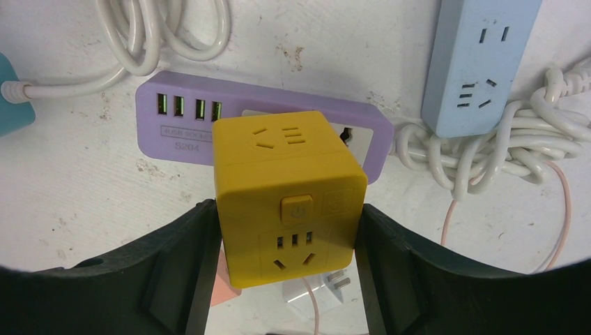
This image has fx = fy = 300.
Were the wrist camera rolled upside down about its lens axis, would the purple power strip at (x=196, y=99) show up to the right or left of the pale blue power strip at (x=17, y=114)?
left

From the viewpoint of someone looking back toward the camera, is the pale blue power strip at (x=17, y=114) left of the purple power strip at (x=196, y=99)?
no

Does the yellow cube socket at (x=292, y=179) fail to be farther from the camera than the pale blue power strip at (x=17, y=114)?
yes

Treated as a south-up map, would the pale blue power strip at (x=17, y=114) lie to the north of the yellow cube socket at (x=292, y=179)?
no

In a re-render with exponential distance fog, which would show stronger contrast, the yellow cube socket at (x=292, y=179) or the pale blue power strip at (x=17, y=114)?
the yellow cube socket

